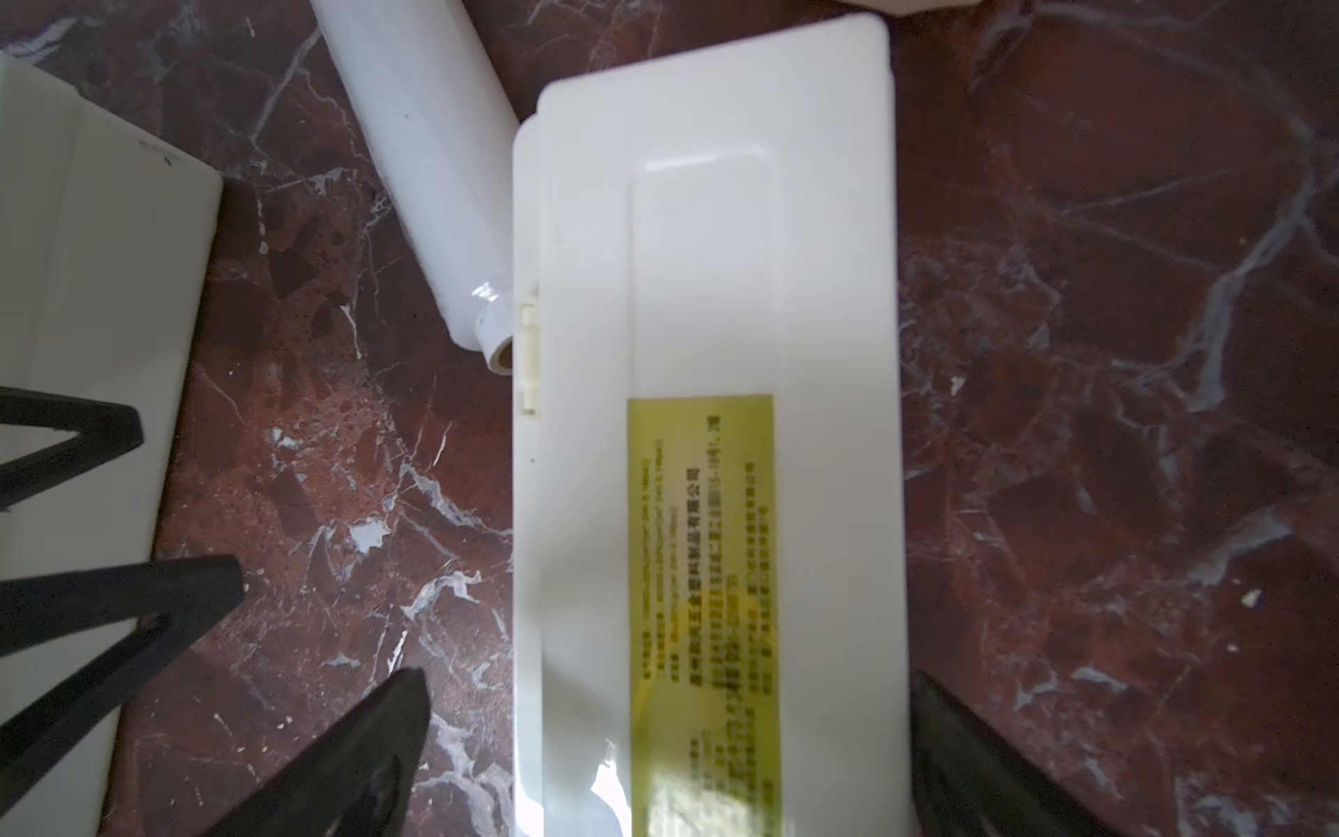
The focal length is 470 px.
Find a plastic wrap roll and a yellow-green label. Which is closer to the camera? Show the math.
Plastic wrap roll: pixel (411, 59), depth ≈ 17.1 cm
Yellow-green label: pixel (699, 443), depth ≈ 9.4 cm
Comparison: 9.4 < 17.1
Closer to the camera: yellow-green label
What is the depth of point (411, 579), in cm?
21.2
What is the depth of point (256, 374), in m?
0.24
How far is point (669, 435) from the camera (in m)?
0.10
